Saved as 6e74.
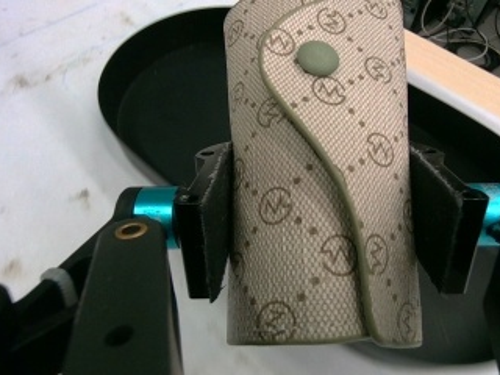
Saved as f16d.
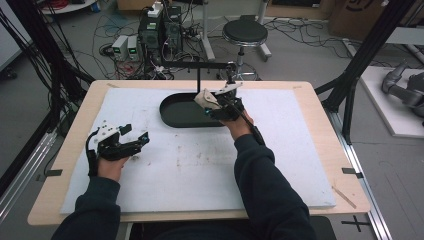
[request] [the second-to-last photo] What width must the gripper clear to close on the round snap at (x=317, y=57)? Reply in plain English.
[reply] For the round snap at (x=317, y=57), the width is 0.011 m.
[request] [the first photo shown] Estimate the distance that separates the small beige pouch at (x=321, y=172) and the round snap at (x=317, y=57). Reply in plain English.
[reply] Measured in 3D, the distance from the small beige pouch at (x=321, y=172) to the round snap at (x=317, y=57) is 0.031 m.
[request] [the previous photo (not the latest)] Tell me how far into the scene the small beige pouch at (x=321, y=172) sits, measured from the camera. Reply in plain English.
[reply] In camera coordinates, the small beige pouch at (x=321, y=172) has a depth of 0.088 m.
